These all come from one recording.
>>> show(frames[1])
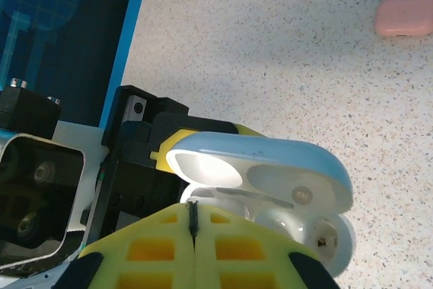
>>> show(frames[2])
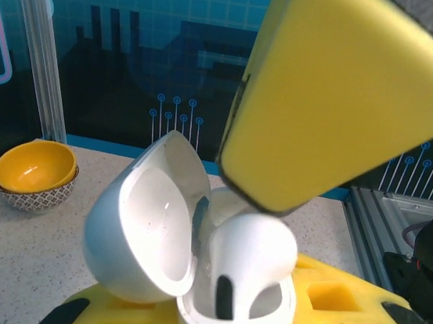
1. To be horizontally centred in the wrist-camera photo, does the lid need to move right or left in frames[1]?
left
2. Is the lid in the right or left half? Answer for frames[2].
left
